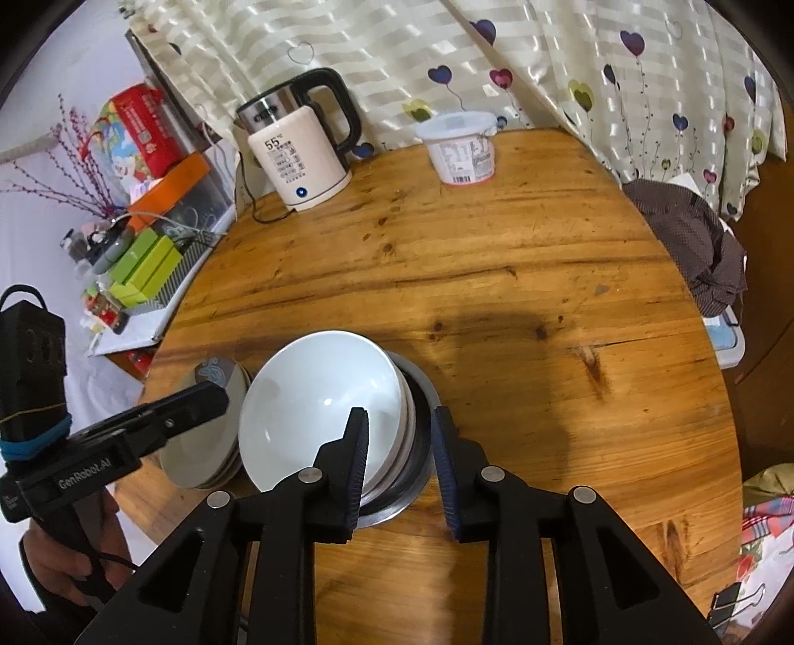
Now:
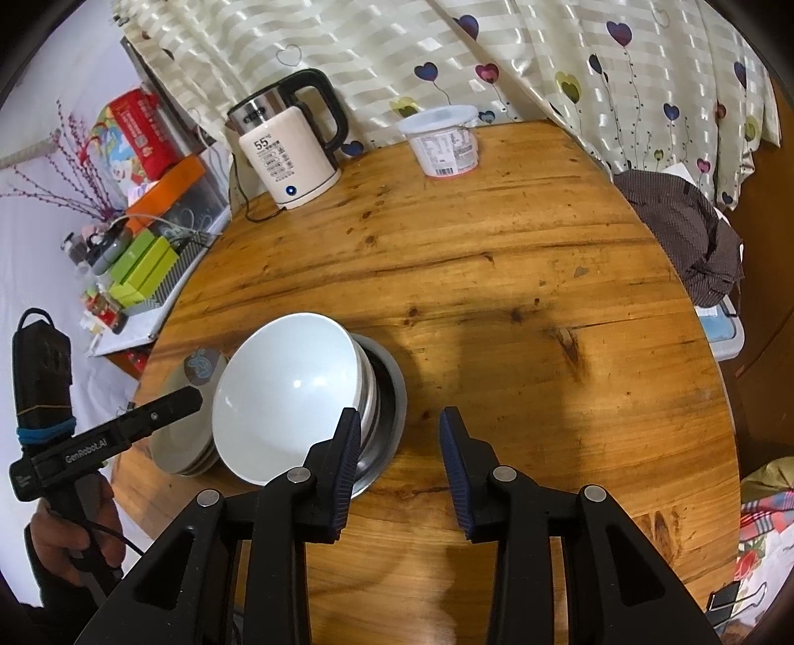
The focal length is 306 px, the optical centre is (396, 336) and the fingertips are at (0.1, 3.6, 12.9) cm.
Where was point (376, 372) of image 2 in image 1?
[409, 392]
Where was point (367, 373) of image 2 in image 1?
[406, 395]
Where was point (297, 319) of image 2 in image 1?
[330, 336]
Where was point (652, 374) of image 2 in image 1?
[668, 392]
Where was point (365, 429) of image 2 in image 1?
[396, 444]
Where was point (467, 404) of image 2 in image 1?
[496, 420]
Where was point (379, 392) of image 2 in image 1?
[415, 413]
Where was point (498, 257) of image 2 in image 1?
[521, 271]
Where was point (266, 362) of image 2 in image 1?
[292, 381]
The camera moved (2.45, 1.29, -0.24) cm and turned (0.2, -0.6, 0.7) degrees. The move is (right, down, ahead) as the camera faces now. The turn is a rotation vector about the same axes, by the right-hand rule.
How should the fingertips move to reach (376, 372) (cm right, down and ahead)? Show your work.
In image 1: (409, 392)
Lens distortion: small
Without the rotation = (409, 392) rotated by (-0.2, 0.6, -0.7) degrees = (413, 393)
Disparity in x = 413 − 376 = 37 px
Pixels from centre = 413 − 396 = 17 px
Depth = (focal length × move right − pixels from centre × move ahead) ÷ disparity = (306 × 2.45 − 17 × (-0.24)) ÷ 37 = (749.7 − (-4.08)) ÷ 37 = 753.78 ÷ 37 = 20.4 cm
Right of the camera = (x − centre x) × depth ÷ focal length = (376 − 396) × 20.4 ÷ 306 = -1.3 cm
Down from the camera = (y − centre y) × depth ÷ focal length = (372 − 336) × 20.4 ÷ 306 = 2.4 cm
From the fingertips = (right, down, depth) − fingertips = (-1.3, 2.4, 20.4) − (0.1, 3.6, 12.9) = (-1.4, -1.2, 7.5) cm
Between the fingers? no
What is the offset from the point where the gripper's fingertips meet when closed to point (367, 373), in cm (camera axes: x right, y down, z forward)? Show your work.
In image 1: (406, 395)
Lens distortion: small
Without the rotation = (406, 395) rotated by (-0.2, 0.6, -0.7) degrees = (410, 396)
Disparity in x = 410 − 367 = 43 px
Pixels from centre = 410 − 396 = 14 px
Depth = (focal length × move right − pixels from centre × move ahead) ÷ disparity = (306 × 2.45 − 14 × (-0.24)) ÷ 43 = (749.7 − (-3.36)) ÷ 43 = 753.06 ÷ 43 = 17.5 cm
Right of the camera = (x − centre x) × depth ÷ focal length = (367 − 396) × 17.5 ÷ 306 = -1.7 cm
Down from the camera = (y − centre y) × depth ÷ focal length = (373 − 336) × 17.5 ÷ 306 = 2.1 cm
From the fingertips = (right, down, depth) − fingertips = (-1.7, 2.1, 17.5) − (0.1, 3.6, 12.9) = (-1.8, -1.5, 4.6) cm
Between the fingers? no
